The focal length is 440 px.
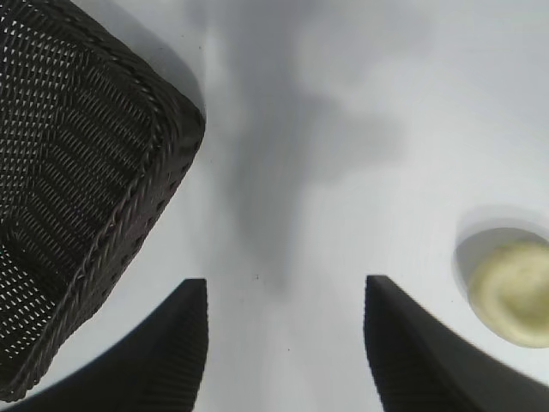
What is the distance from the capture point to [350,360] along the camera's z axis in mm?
321

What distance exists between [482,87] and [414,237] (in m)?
0.11

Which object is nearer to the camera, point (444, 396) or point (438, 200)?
point (444, 396)

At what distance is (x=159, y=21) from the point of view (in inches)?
14.46

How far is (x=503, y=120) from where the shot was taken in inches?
11.00

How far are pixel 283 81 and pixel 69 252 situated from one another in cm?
25.0

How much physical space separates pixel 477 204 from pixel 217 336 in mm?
220

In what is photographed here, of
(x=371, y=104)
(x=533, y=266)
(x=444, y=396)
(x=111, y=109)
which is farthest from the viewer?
(x=111, y=109)

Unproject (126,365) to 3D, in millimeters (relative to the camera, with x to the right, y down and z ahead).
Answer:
(-26, 29, 77)

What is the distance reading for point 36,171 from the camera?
0.39 m

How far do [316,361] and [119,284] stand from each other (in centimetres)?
18.6

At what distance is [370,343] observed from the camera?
0.12 m

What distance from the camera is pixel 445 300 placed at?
295 mm

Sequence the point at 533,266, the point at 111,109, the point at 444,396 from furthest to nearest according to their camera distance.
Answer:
the point at 111,109 → the point at 533,266 → the point at 444,396

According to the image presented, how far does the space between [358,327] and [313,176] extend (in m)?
0.11

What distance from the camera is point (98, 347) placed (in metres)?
0.40

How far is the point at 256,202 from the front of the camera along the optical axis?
34.3cm

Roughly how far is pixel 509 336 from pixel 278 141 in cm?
19.6

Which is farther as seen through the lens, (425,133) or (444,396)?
(425,133)

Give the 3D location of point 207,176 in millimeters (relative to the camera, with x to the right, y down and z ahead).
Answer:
(-57, -16, 358)

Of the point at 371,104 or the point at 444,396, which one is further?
the point at 371,104

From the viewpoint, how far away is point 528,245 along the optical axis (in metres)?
0.26

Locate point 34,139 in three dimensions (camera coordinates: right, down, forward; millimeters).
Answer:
(-208, -49, 381)
